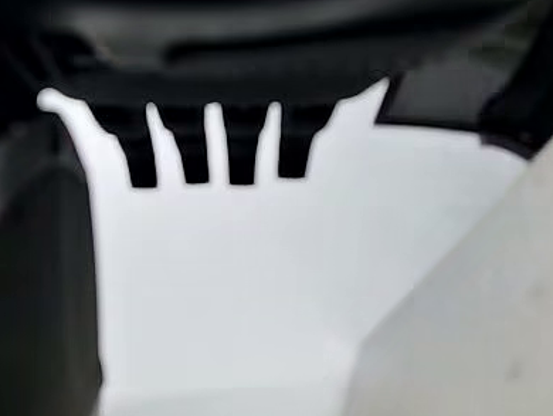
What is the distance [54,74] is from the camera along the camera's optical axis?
6.0cm

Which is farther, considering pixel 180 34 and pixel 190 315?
pixel 190 315

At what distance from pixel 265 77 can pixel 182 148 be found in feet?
0.24

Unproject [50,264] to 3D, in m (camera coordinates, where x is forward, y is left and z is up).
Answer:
(0.064, 0.036, -0.009)

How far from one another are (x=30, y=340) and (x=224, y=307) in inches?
31.67

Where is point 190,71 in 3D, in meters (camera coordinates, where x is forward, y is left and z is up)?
(0.066, 0.014, 0.022)

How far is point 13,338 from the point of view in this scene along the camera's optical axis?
5.8 cm

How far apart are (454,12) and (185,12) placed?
1.38 inches

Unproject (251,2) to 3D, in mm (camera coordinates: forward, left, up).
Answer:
(51, 3, 25)

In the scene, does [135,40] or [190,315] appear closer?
[135,40]

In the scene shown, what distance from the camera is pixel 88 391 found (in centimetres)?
7.8

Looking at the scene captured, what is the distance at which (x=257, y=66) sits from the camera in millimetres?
65

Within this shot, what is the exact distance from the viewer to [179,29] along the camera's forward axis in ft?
0.17

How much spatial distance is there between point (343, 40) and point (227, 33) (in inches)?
0.64

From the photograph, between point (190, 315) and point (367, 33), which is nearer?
point (367, 33)

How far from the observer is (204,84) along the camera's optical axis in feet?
0.24

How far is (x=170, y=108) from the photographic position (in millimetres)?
103

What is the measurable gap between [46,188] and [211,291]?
31.84 inches

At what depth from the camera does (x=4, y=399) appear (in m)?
0.06

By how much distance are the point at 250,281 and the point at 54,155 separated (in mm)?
838

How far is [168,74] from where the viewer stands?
0.218 feet
